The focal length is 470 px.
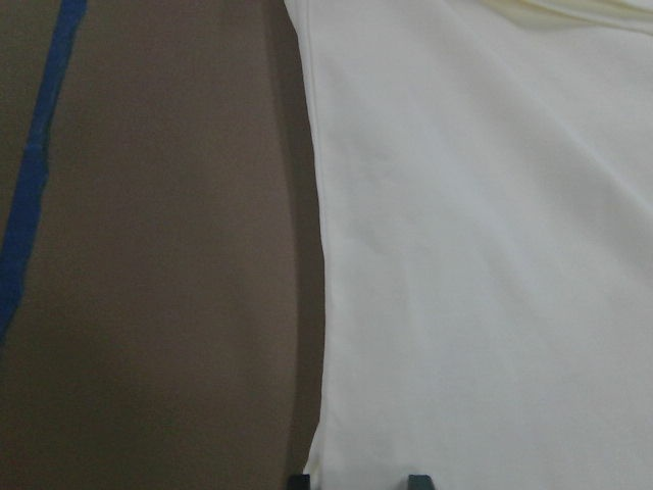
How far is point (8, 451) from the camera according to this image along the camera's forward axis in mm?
151

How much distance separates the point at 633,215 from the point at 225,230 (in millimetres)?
183

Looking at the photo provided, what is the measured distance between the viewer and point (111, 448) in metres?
0.157

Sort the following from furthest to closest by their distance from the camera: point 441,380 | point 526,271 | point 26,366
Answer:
point 526,271, point 441,380, point 26,366

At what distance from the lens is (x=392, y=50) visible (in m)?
0.216

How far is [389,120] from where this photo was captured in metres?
0.207

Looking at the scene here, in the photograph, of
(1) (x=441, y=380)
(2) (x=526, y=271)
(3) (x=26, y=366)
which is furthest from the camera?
(2) (x=526, y=271)

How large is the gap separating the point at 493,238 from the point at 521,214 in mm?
19

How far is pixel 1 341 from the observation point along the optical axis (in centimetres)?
15.8

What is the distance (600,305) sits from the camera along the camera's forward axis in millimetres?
204

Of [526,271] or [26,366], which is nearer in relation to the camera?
[26,366]

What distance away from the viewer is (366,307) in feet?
0.599

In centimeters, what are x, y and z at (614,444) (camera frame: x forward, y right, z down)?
(18.9, 11.5, 7.9)

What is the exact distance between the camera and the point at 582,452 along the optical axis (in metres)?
0.186

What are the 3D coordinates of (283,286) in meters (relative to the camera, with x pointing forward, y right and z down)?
(0.181, -0.017, 0.015)

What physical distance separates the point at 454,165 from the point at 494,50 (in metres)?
0.066

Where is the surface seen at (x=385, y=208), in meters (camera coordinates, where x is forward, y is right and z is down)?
(0.196, 0.024, -0.016)

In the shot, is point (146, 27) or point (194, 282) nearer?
point (194, 282)

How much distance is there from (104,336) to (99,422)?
1.11 inches

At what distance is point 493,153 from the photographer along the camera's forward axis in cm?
21.3

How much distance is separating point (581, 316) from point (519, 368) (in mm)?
37

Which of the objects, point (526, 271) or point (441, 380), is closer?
point (441, 380)

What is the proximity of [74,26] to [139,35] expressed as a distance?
2.5 cm
